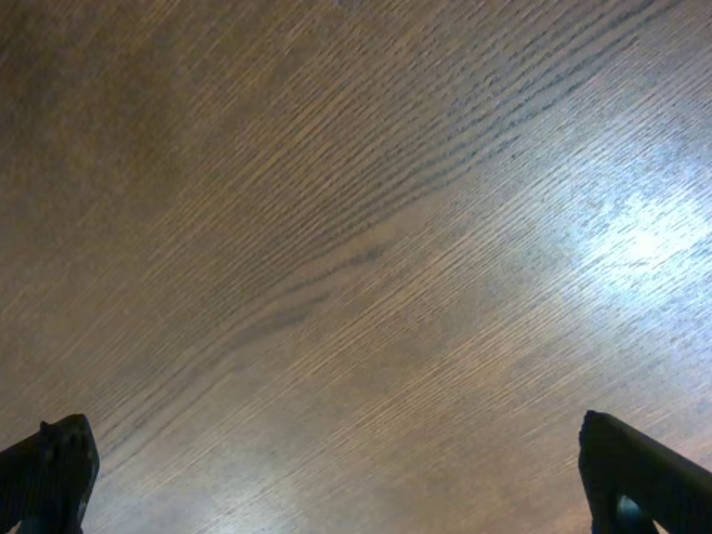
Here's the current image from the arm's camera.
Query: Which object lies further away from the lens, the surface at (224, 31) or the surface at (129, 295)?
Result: the surface at (129, 295)
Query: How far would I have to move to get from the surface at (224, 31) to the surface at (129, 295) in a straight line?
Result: 13.2 cm
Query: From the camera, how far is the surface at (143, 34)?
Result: 18.7 cm
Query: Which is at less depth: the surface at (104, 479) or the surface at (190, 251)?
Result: the surface at (190, 251)
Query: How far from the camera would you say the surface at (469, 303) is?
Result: 24.7 cm
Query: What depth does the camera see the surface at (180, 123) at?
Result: 20.2 cm
